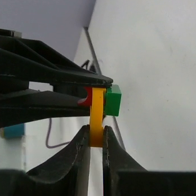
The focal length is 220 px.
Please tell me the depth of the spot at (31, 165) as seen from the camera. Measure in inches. 98.1 in.
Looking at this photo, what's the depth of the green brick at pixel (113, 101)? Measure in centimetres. It's 15.3 cm away.
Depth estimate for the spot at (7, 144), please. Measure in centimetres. Estimated at 272.8 cm.
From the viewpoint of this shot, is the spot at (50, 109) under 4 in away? No.
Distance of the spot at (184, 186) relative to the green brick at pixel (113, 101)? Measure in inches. Best guess: 4.8 in.
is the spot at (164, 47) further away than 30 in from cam No.
